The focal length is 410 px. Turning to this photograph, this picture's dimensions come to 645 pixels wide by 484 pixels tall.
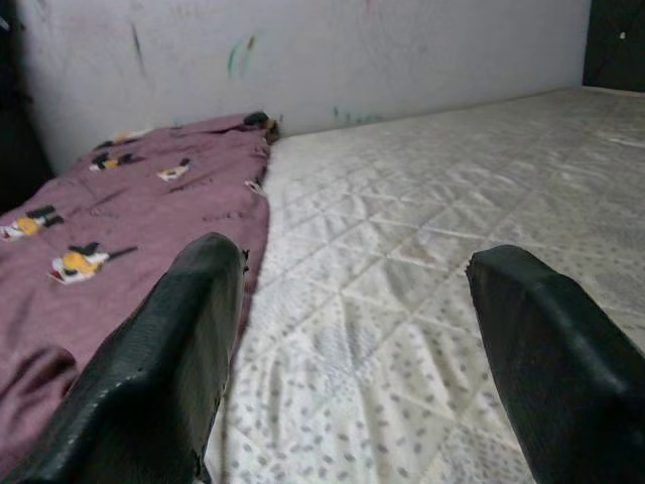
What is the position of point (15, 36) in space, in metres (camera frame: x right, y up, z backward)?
(-0.914, 0.602, -1.239)

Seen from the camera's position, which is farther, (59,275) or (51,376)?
(59,275)

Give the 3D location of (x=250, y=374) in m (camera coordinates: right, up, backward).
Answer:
(-0.069, -0.133, -0.399)

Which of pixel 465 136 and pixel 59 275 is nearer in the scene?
pixel 59 275

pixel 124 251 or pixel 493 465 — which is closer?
pixel 493 465

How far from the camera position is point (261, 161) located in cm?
105.4

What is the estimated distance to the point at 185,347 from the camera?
0.062 meters

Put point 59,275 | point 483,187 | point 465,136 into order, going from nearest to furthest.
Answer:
point 59,275, point 483,187, point 465,136

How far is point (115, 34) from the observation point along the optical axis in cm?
125.7

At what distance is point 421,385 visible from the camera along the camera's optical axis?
0.353 m

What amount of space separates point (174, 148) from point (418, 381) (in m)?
1.080

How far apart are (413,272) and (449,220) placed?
0.530ft

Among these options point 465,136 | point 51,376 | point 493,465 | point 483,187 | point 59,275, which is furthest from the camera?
point 465,136

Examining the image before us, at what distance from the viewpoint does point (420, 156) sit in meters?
0.953

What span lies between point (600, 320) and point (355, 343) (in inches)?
14.22

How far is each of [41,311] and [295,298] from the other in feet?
1.101

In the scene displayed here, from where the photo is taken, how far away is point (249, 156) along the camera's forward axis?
1.061m

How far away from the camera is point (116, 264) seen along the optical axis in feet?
2.073

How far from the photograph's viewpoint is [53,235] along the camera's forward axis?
79.8 centimetres

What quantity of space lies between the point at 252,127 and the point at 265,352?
971 mm

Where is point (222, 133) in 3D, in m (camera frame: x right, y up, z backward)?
(-0.307, 0.323, -1.272)

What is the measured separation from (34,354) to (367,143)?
961 millimetres

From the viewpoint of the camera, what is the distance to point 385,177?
0.855m
